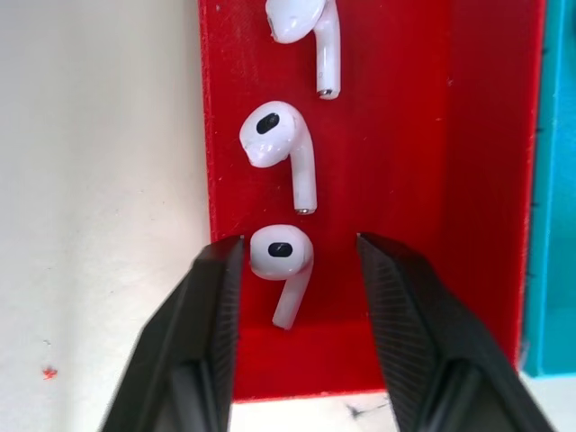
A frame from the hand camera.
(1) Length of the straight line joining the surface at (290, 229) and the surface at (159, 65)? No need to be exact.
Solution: About 65mm
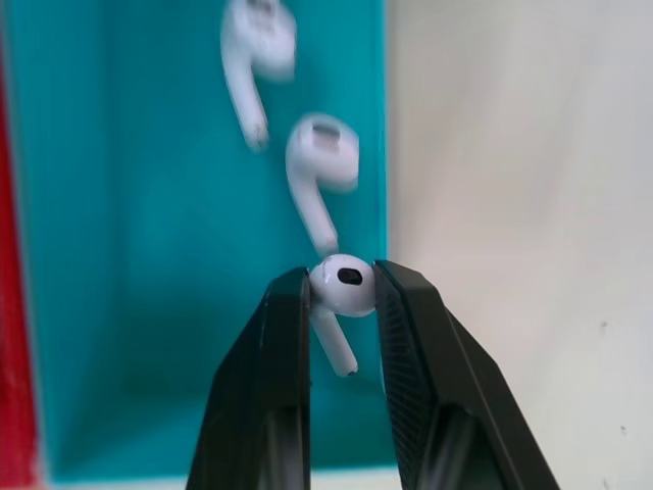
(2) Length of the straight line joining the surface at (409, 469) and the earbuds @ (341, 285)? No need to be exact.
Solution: About 40mm
